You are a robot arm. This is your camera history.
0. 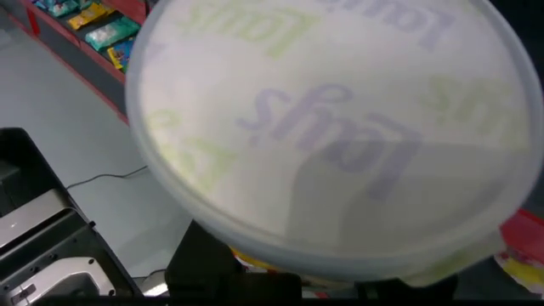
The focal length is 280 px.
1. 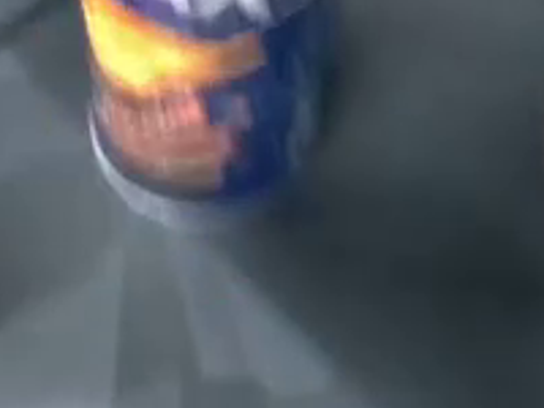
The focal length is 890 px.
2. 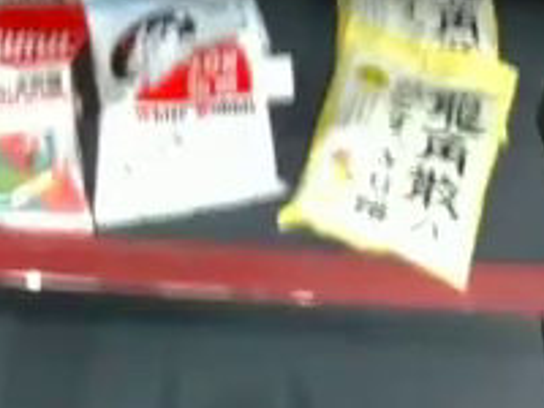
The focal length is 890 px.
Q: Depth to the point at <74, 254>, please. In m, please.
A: That's 0.62m.
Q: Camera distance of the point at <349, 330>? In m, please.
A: Maybe 1.05m.
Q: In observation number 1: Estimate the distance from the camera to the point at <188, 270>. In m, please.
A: Around 0.26m.
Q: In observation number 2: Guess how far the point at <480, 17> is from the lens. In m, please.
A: Depth: 0.74m.
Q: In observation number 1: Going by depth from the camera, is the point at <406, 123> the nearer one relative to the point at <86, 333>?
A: No.
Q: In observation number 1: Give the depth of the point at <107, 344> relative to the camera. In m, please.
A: It's roughly 0.25m from the lens.
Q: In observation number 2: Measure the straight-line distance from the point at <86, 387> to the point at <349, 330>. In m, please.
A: That's roughly 0.30m.
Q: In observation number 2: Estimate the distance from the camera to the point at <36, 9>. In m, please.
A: The camera is 0.64m from the point at <36, 9>.
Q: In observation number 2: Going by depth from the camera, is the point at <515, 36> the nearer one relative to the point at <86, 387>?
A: Yes.
